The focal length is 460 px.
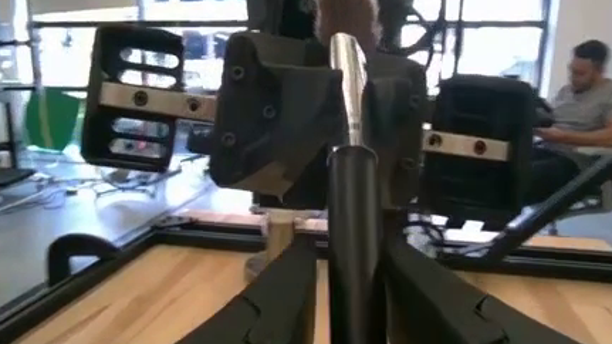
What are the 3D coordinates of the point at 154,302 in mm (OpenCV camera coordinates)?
(-183, 156, 550)

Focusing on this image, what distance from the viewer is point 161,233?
2.440ft

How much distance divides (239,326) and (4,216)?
168.54 inches

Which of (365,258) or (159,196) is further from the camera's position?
(159,196)

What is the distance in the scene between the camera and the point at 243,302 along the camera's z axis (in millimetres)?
72

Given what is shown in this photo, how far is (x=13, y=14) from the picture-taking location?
4.403m

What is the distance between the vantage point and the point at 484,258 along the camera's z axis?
0.647 m

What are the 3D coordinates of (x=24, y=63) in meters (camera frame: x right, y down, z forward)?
(-2.553, -0.986, 4.170)

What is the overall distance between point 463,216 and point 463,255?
480 millimetres

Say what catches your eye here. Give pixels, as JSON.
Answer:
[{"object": "person", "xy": [582, 98]}, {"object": "fluffy brush", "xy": [345, 61]}]

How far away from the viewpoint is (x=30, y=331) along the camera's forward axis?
0.479 meters

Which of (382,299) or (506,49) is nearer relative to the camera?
(382,299)

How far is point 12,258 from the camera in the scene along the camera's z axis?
2.801 meters

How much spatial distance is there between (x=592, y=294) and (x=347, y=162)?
0.615 metres

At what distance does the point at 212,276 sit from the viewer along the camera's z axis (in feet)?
2.057

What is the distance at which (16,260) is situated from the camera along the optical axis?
2.778 m

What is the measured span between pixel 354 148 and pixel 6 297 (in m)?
2.764

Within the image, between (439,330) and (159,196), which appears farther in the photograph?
(159,196)
